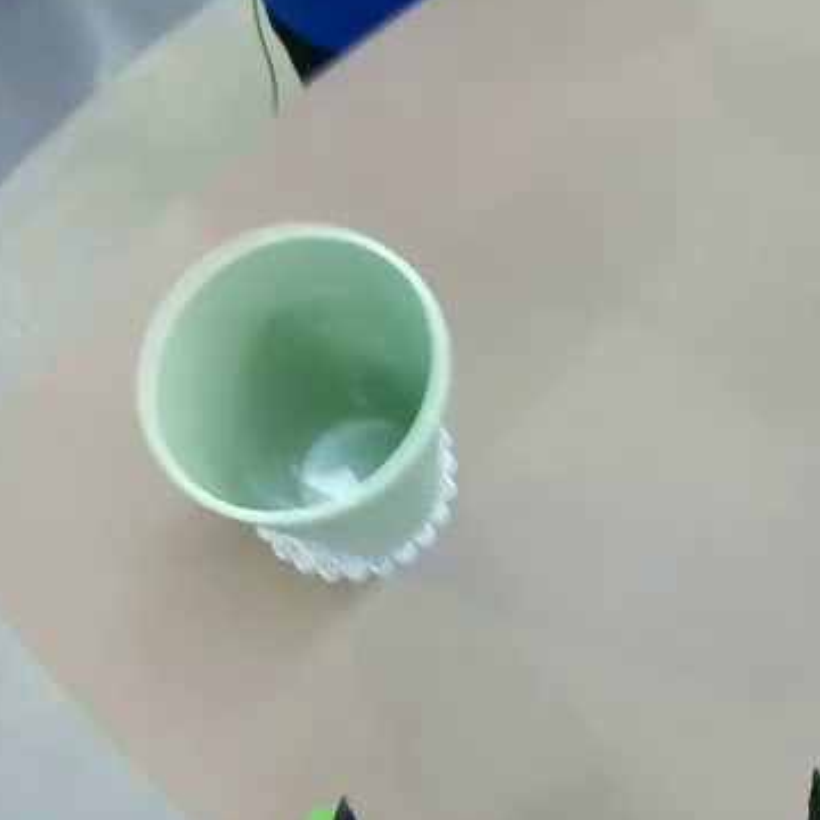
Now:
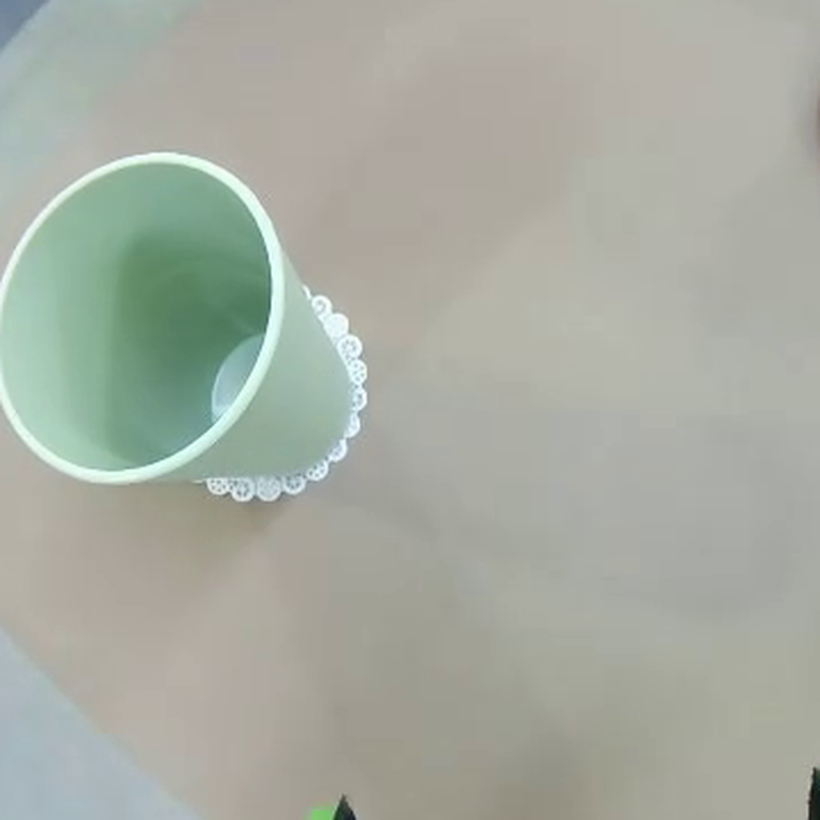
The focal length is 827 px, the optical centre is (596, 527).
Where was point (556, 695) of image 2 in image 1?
[632, 770]
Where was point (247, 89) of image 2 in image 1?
[337, 193]
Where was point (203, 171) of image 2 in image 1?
[361, 246]
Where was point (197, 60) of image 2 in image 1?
[287, 161]
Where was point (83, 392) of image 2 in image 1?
[217, 453]
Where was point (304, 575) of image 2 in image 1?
[391, 653]
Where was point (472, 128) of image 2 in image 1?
[550, 242]
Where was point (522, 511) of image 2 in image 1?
[601, 596]
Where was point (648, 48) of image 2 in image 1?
[705, 173]
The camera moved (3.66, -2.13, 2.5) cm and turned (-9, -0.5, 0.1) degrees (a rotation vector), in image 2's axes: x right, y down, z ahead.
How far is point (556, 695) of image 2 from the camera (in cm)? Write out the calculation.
In image 1: (632, 770)
Lens distortion: small
With the camera's turn undone = (632, 770) rotated by (9, 0.5, -0.1) degrees = (638, 634)
Disparity in x = 638 - 556 = 82 px
Pixels from centre = 638 - 596 = 42 px
Depth = (focal length * move right - pixels from centre * move ahead) / disparity = (827 * 3.66 - 42 * 2.5) / 82 = (3026.82 - 105) / 82 = 2921.82 / 82 = 35.6 cm
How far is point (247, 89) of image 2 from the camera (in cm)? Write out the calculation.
In image 1: (337, 193)
Lens distortion: too large to triangulate
Depth by eye ≈ 33.4 cm
